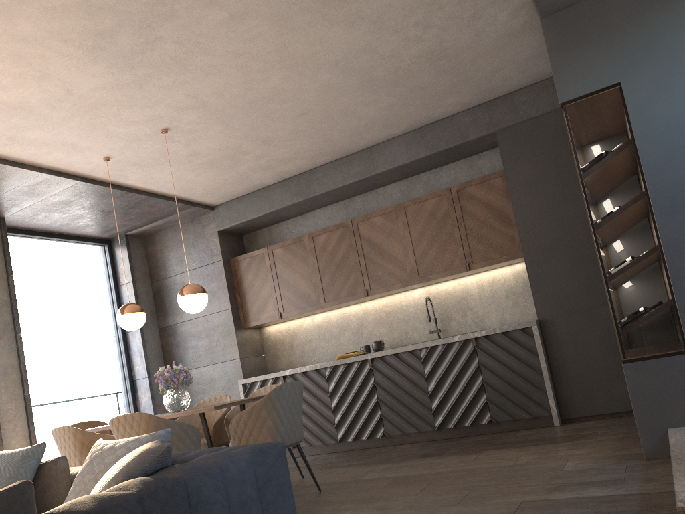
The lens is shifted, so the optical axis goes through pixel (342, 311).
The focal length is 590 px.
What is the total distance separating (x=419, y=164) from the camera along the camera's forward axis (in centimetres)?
609

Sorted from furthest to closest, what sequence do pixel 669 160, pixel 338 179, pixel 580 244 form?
pixel 338 179, pixel 580 244, pixel 669 160

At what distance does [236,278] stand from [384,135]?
250 centimetres

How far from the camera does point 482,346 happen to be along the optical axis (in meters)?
5.52

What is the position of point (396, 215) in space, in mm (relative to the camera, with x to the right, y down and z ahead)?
(561, -993, 6153)

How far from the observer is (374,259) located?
6.28m

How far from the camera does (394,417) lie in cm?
594

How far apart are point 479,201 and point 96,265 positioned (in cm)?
462

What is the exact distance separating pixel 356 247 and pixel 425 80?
199 cm

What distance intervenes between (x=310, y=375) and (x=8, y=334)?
3.02 metres

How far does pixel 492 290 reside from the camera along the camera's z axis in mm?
6038

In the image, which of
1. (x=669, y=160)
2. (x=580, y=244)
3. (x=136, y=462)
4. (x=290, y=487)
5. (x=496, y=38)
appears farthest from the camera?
(x=580, y=244)

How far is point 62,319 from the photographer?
262 inches

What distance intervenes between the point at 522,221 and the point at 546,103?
3.52 ft

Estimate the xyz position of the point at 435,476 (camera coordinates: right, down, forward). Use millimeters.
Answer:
(646, 1150, 4118)

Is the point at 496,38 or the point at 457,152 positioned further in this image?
the point at 457,152

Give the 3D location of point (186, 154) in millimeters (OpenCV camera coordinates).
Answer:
(-1435, -1441, 5449)

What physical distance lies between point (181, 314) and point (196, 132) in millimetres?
2910

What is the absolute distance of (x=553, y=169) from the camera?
5275 mm

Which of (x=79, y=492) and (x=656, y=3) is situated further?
(x=656, y=3)

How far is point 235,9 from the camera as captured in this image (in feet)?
11.5

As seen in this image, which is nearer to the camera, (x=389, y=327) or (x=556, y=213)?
(x=556, y=213)

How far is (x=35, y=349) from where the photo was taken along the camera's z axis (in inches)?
248
